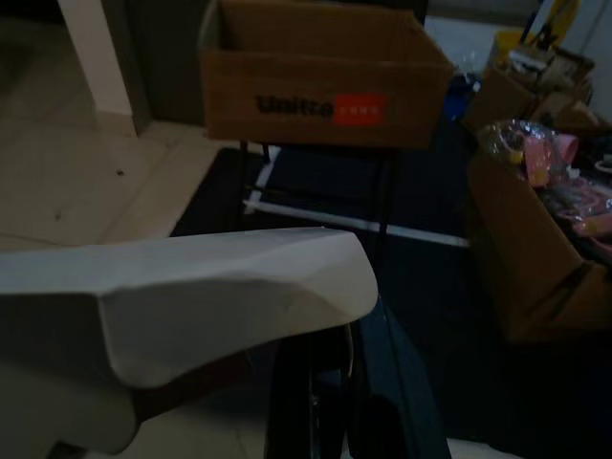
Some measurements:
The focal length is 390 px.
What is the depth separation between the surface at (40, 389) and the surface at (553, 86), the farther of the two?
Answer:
around 1.264 m
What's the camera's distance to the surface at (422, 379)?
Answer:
around 0.072 m
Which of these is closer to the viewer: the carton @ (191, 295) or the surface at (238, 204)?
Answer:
the carton @ (191, 295)
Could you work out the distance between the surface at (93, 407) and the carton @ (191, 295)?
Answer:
around 0.026 m
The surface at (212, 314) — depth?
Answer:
around 0.067 m
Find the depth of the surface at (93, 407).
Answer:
around 0.066 m
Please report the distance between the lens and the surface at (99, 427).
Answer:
around 0.068 m
